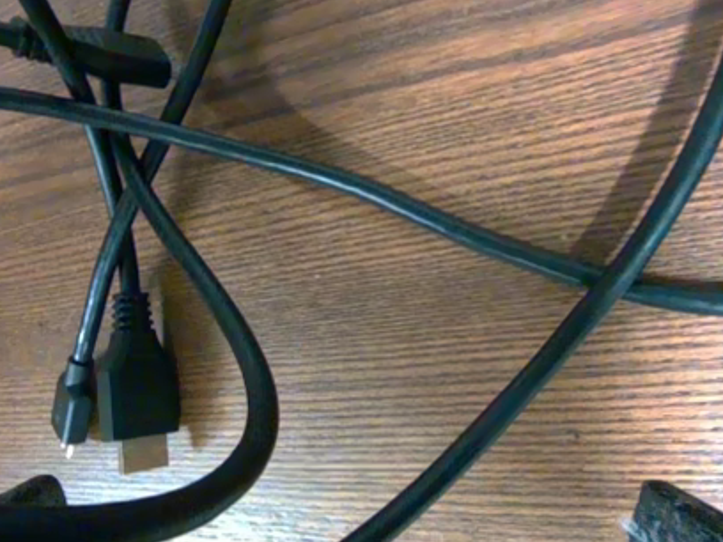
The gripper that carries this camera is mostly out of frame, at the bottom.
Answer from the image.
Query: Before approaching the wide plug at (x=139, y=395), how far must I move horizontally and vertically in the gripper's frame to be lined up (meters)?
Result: 0.061 meters to the left, 0.020 meters down
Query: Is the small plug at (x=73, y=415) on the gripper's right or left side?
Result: left
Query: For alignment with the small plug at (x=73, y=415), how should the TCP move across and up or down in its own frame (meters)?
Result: 0.087 meters to the left, 0.033 meters down
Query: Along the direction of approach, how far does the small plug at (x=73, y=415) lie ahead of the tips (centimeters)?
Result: about 7.6 centimeters
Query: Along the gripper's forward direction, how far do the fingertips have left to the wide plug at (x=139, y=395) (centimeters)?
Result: about 6.8 centimeters
